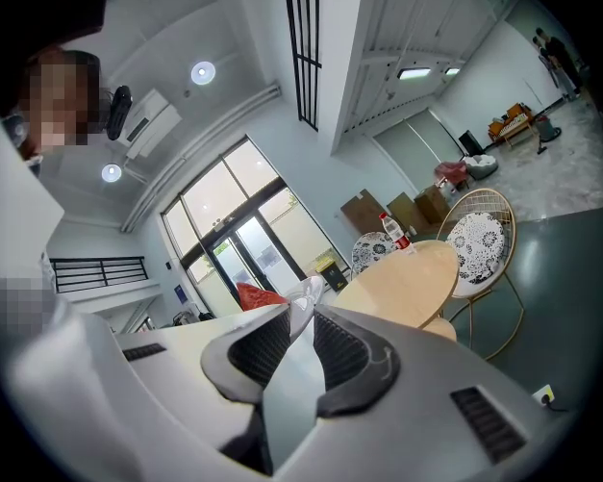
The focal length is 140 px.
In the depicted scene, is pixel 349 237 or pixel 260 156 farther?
pixel 260 156

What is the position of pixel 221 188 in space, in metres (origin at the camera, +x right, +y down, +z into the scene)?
(-2.034, -1.335, 3.304)

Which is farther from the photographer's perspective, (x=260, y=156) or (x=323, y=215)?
(x=260, y=156)

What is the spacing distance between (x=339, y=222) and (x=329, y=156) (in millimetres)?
1498

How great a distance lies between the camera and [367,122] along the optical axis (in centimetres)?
273.5

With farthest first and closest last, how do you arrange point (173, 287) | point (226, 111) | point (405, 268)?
point (173, 287), point (226, 111), point (405, 268)

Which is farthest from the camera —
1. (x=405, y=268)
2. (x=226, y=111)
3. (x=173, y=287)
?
(x=173, y=287)

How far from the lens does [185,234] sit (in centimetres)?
335.1

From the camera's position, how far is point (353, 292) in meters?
0.663

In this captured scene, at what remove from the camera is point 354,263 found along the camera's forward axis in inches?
46.21

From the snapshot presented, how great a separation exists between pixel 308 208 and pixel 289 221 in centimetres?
55.1

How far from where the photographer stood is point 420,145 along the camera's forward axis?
2.757 m

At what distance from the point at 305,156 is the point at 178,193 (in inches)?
145.87

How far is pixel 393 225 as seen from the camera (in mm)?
581

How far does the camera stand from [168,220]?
11.226 feet

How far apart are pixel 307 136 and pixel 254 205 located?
6.723 feet

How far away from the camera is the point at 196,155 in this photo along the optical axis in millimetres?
2874

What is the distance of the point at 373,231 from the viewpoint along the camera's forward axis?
2526 mm

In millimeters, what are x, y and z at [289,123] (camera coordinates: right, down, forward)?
(-287, -2876, 2967)

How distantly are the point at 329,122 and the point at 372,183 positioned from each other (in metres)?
1.514

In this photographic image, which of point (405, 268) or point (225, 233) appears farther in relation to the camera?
point (225, 233)

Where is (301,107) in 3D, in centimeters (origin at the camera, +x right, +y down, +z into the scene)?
(-0.3, -299.9, 255.3)

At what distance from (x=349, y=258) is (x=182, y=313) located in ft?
13.196
